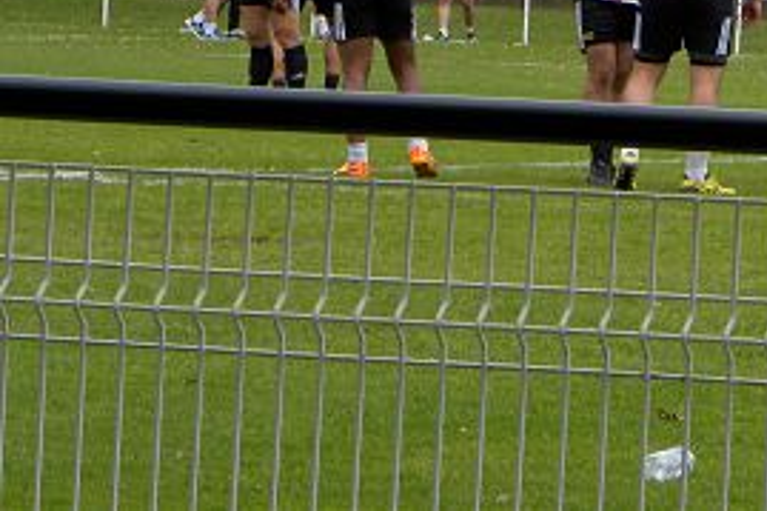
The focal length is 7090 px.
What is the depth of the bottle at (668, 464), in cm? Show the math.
Edges: (642, 470), (694, 459)
Real span across the line of sight: about 12.3 cm
Span in pixels = sqrt((694 - 642)^2 + (470 - 459)^2) = 53 px
Distance from the camera = focal length * real span / span in pixels = 7090 * 12.3 / 53 = 1645.4 cm
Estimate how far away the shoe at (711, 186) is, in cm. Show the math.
Edges: (681, 185), (736, 192)
Real span across the line of sight: about 27.1 cm
Span in pixels = sqrt((736 - 681)^2 + (192 - 185)^2) = 55 px
Distance from the camera = focal length * real span / span in pixels = 7090 * 27.1 / 55 = 3493.4 cm
